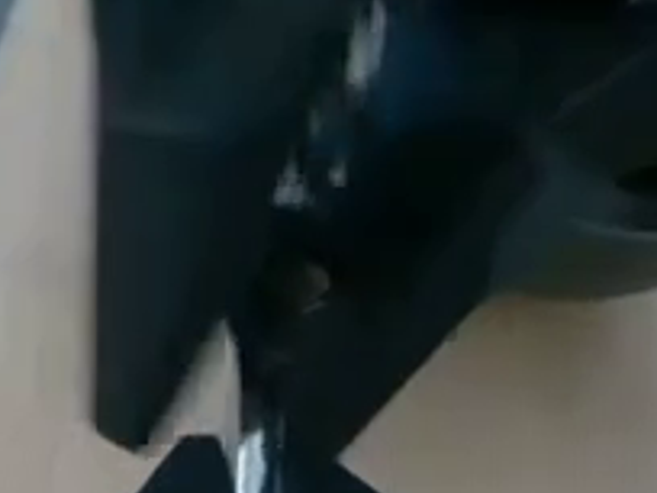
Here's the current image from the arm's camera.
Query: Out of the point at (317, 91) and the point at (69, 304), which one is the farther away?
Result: point at (69, 304)
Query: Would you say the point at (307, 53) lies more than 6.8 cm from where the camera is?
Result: yes
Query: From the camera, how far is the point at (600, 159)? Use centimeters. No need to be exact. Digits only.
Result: 14
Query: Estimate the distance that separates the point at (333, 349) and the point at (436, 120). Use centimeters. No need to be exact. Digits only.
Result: 3
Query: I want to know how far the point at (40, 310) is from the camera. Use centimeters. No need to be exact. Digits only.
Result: 30
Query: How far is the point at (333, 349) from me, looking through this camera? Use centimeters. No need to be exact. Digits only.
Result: 14
